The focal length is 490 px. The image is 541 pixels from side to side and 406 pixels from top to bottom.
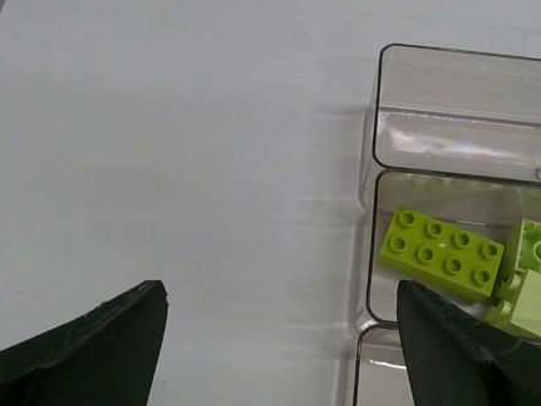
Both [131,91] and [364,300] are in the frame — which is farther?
[131,91]

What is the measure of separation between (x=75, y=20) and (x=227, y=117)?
13.9 cm

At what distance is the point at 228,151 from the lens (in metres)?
0.316

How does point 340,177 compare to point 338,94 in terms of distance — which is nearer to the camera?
point 340,177

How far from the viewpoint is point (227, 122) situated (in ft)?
1.064

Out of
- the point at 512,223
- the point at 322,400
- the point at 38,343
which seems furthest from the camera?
the point at 512,223

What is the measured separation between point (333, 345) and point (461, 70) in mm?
201

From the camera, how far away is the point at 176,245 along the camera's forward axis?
0.962 feet

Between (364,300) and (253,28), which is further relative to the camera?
(253,28)

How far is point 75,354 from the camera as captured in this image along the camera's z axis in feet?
0.301

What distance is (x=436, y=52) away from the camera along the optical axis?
0.284m

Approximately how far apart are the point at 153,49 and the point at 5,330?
20.5 cm

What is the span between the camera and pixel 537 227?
0.857ft

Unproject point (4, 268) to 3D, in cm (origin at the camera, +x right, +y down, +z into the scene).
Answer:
(-15.8, 3.9, 29.4)

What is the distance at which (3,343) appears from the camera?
0.276 metres

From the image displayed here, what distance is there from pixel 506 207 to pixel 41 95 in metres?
0.303

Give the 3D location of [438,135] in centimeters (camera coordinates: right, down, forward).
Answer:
(10.8, -4.4, 31.2)

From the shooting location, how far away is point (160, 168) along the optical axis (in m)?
0.314

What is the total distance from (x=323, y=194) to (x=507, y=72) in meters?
0.154

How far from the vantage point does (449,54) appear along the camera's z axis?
28.6 centimetres

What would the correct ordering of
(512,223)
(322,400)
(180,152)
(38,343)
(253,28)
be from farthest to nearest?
(253,28), (180,152), (512,223), (322,400), (38,343)

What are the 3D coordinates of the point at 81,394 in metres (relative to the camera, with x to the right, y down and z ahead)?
(-0.037, 0.037, 0.094)

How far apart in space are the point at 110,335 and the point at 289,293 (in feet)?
0.582
